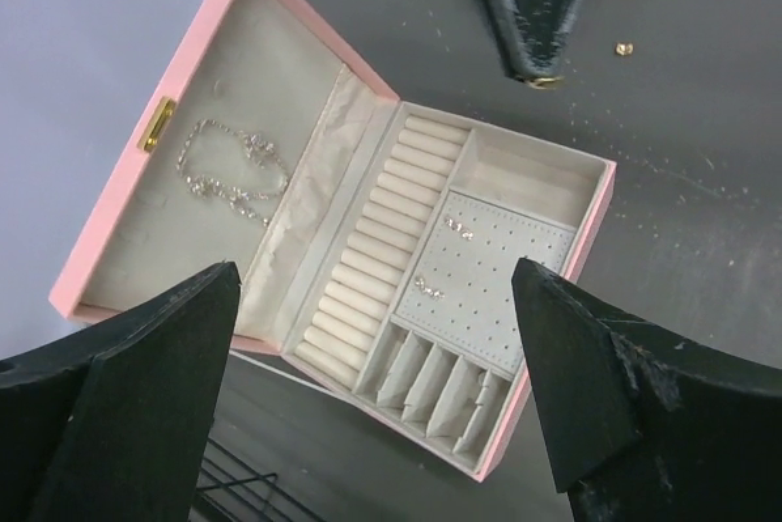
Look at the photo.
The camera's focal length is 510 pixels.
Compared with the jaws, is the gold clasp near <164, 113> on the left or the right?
left
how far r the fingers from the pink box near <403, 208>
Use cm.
26.0
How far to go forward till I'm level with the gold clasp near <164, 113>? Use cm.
13.5
